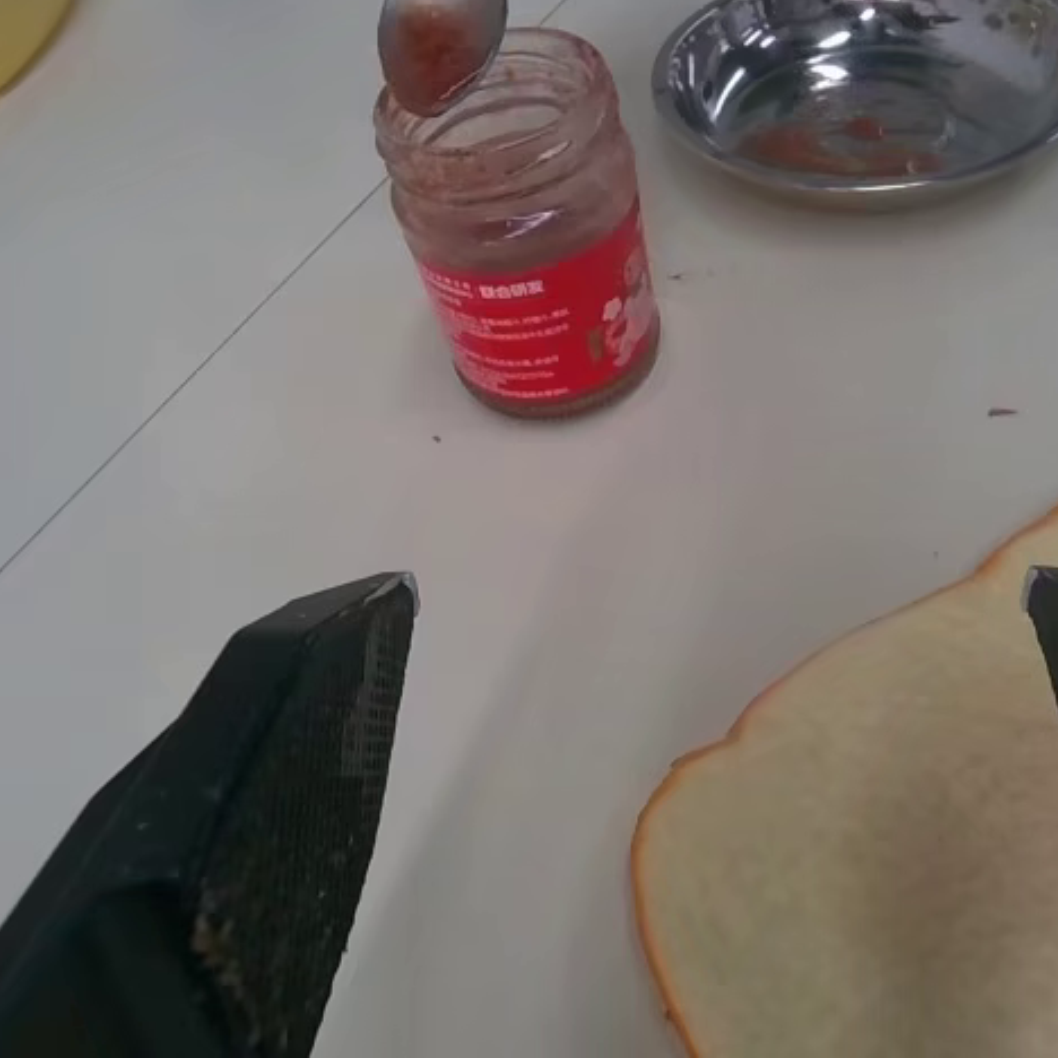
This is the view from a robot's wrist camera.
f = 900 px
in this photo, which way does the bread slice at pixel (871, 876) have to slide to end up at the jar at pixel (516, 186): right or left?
left
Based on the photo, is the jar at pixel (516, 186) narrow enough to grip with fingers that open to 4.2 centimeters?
No
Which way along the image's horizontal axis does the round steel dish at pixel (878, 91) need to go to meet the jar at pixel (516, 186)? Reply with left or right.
left
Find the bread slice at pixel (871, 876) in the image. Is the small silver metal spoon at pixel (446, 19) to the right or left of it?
left
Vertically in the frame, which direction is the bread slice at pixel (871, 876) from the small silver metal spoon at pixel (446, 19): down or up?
down
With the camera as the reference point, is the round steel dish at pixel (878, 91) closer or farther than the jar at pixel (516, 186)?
farther
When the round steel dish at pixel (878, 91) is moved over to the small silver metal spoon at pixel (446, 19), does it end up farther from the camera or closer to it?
closer
